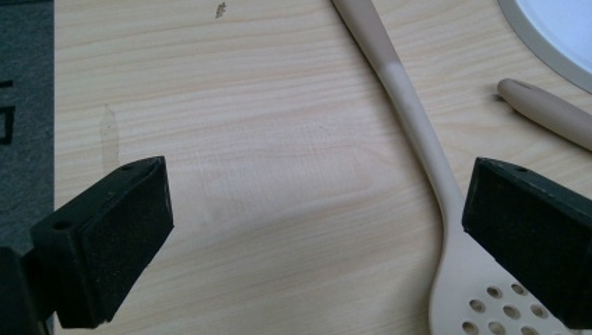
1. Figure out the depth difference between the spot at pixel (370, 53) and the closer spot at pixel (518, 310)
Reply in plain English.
About 0.051 metres further away.
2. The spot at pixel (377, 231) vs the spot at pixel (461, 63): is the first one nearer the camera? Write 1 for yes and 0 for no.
1
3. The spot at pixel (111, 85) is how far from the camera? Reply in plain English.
That's 0.191 metres.
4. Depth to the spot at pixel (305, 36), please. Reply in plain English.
Maybe 0.214 metres.
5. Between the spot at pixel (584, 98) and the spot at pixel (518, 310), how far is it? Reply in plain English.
I'd say 0.165 metres.
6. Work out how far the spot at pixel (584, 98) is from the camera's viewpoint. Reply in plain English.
Estimated at 0.212 metres.
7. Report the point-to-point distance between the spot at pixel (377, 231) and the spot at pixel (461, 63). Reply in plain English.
0.140 metres or so.
